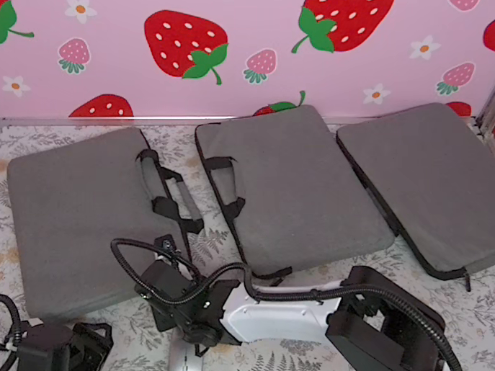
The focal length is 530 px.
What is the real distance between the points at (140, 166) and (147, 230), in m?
0.140
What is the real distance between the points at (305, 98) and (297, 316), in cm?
73.0
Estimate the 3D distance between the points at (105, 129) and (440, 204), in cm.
74.7
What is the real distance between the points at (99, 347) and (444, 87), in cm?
94.6
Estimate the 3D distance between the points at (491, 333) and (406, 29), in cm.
60.9
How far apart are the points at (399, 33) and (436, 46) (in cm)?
9.2
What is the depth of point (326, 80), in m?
1.197
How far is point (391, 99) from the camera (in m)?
1.238
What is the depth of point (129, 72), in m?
1.176
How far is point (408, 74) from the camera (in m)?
1.175
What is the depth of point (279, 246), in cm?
96.8
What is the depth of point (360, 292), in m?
0.554
